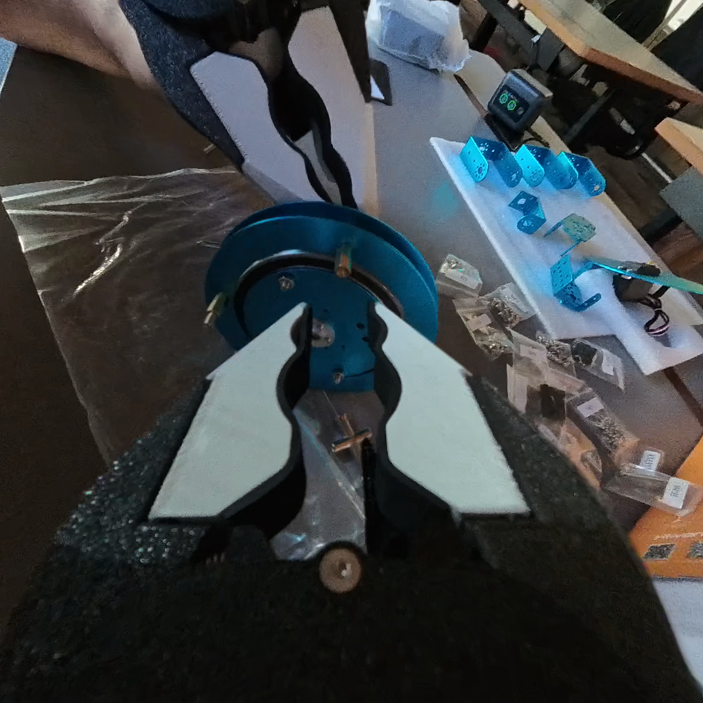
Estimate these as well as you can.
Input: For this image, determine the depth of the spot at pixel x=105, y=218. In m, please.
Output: 0.244
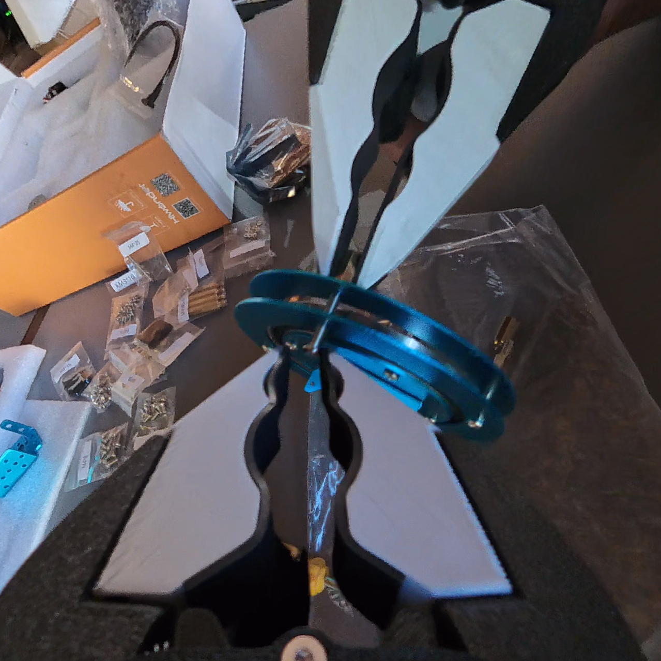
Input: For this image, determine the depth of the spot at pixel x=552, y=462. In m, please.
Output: 0.188
